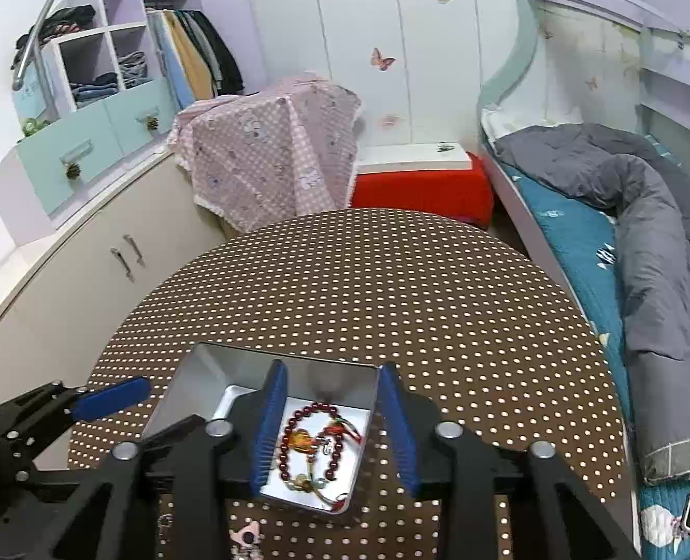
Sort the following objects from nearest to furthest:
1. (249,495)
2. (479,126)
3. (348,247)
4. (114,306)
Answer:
(249,495) → (348,247) → (114,306) → (479,126)

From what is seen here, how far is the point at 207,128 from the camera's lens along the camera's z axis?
970mm

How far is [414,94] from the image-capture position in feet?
4.67

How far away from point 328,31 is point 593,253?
58.81 inches

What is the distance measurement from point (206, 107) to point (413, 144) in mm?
1058

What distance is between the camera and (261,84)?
1.38 m

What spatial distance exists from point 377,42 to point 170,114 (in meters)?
1.02

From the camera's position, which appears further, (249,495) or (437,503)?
(437,503)

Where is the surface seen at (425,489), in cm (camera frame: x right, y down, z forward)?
(1.9, 4.7, 6.0)

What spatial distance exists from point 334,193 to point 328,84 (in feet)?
1.76

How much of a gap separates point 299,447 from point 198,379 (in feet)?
0.31

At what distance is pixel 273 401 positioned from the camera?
9.2cm

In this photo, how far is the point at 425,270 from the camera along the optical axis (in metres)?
0.34

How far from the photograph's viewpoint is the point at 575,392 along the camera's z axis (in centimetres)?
20.4

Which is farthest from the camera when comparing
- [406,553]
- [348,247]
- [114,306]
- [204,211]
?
[204,211]

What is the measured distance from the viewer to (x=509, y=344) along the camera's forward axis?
0.25 m

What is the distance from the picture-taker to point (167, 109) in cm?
98.9

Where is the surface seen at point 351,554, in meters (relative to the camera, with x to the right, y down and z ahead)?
(0.007, 0.175, 0.148)

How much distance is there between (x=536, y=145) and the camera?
3.631 feet

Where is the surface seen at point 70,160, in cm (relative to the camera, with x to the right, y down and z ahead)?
(-78.2, -35.8, 61.8)

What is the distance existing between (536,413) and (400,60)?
1641mm

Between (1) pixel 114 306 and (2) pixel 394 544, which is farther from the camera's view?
(1) pixel 114 306
